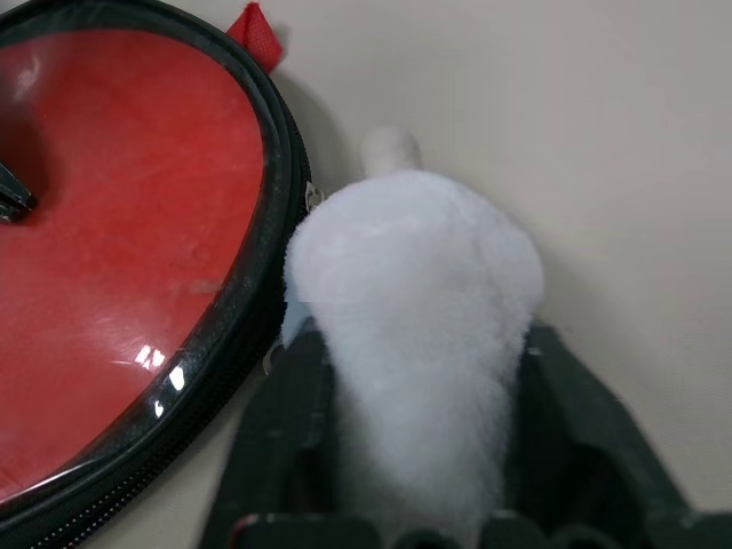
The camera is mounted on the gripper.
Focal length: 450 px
Report the depth value at the surface at <213, 167>.
6 inches.
The surface at <200, 64> to the surface at <470, 248>, how far?
5 inches.
Compute the depth difference, the surface at <217, 85> minus the surface at <69, 350>.
1 inch.
Tell me if the surface at <398, 229> is nearer to the camera than 7 inches.
Yes.
Given 4 inches, is the surface at <200, 64> nearer the camera than that?
No.
